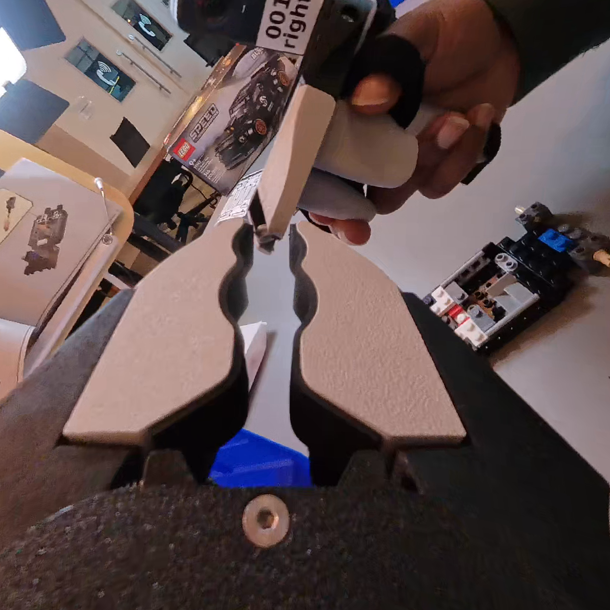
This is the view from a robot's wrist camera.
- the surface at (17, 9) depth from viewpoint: 470 mm
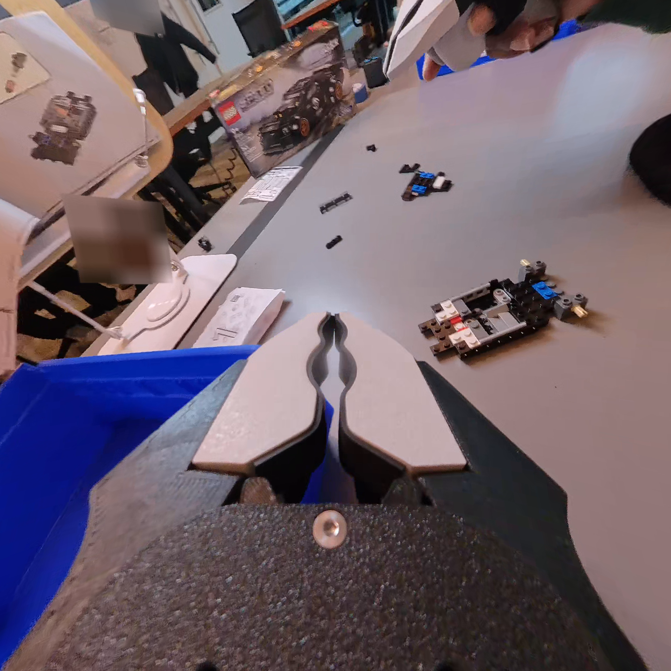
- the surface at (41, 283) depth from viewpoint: 1233 mm
